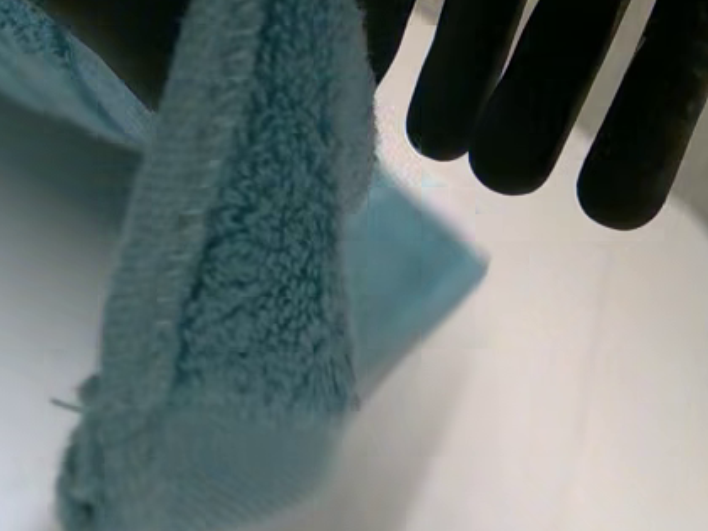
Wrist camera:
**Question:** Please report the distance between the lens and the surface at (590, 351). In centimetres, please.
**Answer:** The depth is 42.7 centimetres.

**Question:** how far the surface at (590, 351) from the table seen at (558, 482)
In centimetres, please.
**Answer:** Somewhere around 11.7 centimetres.

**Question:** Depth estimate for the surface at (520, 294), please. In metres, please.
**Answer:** I'd estimate 0.429 metres.

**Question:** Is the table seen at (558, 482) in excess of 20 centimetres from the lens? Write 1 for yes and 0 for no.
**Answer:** 1

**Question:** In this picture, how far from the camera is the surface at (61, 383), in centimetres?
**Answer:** That's 26.0 centimetres.

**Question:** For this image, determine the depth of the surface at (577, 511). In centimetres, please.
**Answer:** Looks like 33.0 centimetres.

